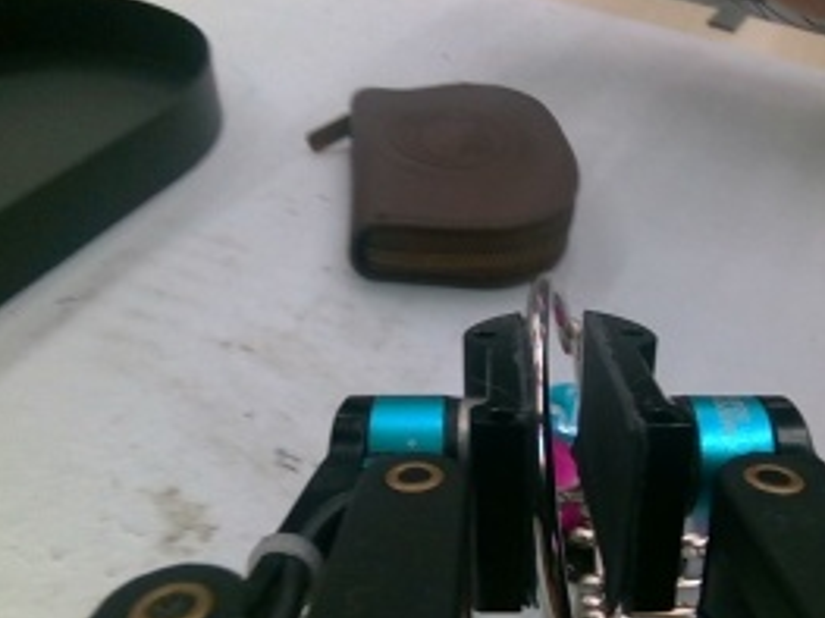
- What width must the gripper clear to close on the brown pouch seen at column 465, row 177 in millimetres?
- Around 81 millimetres
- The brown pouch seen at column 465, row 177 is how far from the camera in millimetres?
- Around 247 millimetres
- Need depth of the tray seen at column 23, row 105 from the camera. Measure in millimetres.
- Around 307 millimetres
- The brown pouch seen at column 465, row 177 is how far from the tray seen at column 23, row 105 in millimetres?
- Around 218 millimetres
